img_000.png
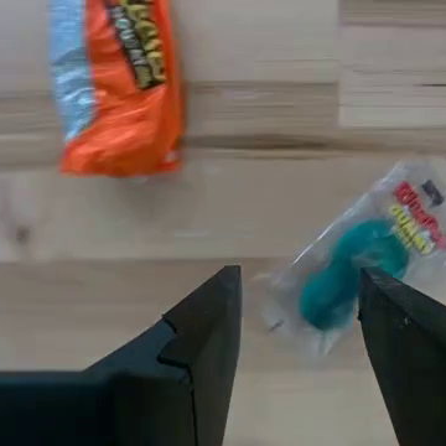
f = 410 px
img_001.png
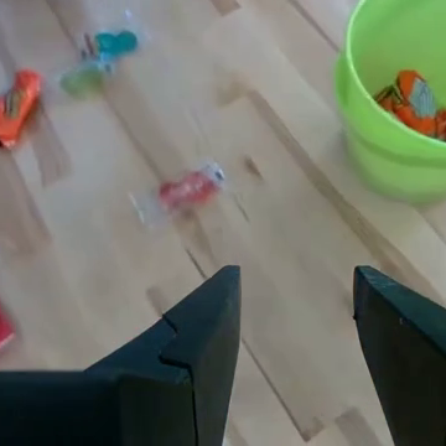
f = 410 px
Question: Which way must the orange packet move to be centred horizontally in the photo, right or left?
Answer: Right.

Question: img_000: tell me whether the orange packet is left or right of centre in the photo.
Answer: Left.

